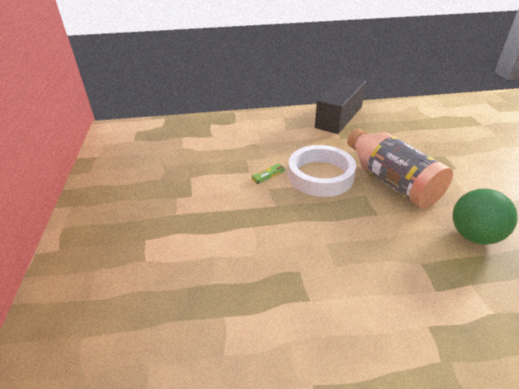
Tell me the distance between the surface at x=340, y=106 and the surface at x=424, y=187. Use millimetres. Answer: roughly 217mm
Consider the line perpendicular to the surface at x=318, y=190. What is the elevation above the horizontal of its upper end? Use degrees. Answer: roughly 0 degrees
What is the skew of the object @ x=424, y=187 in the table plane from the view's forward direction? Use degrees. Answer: roughly 30 degrees
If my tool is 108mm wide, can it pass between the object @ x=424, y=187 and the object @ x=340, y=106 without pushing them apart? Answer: no
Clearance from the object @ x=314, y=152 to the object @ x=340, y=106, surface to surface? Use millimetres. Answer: roughly 80mm
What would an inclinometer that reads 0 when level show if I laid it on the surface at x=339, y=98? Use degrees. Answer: roughly 0 degrees
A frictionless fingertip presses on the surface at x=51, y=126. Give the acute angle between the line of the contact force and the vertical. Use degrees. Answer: roughly 90 degrees
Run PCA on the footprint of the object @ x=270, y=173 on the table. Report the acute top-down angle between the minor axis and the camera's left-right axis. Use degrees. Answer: roughly 54 degrees
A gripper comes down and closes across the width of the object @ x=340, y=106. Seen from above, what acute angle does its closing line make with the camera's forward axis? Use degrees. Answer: roughly 59 degrees
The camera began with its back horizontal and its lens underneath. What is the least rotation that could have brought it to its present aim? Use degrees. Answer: roughly 51 degrees
